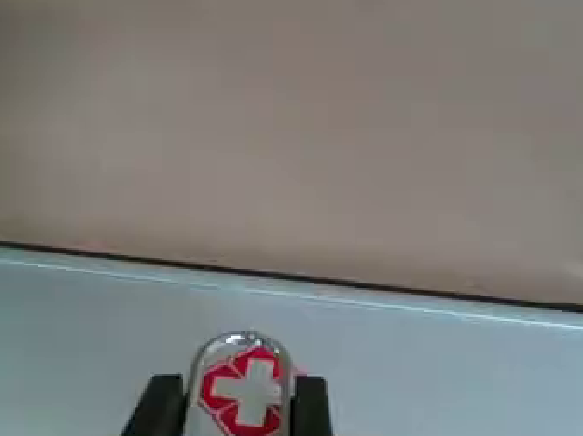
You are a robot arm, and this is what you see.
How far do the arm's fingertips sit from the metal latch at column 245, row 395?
0.8 cm.
